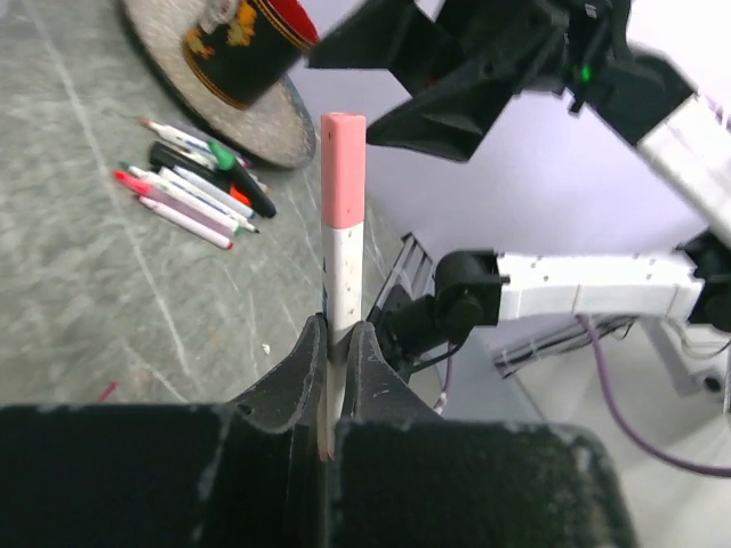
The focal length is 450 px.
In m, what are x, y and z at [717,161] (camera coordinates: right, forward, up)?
(0.292, 0.365, 0.095)

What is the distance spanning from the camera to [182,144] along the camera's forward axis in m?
0.407

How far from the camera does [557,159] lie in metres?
0.696

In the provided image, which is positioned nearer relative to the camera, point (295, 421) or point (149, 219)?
point (295, 421)

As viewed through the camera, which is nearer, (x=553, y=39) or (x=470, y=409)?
(x=553, y=39)

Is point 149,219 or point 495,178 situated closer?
point 149,219

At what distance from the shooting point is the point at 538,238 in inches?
29.74

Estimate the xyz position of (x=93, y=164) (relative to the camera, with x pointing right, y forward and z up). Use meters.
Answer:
(-0.196, 0.321, 0.081)

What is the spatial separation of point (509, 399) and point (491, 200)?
35.8cm

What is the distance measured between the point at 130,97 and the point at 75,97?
5.6 centimetres

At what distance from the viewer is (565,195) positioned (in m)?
0.716

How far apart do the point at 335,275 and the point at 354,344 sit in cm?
2.0

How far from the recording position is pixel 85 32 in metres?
0.382

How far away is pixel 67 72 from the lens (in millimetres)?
344

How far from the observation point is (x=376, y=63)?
331 mm

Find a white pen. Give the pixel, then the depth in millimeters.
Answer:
(344, 275), 124 millimeters

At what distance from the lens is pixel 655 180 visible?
67.6 cm

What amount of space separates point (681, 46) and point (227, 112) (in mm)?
584
